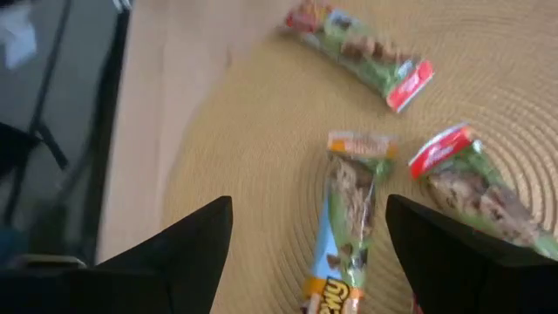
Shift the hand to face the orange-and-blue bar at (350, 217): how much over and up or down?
Right 29 millimeters, down 35 millimeters

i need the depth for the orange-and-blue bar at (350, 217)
164 millimeters

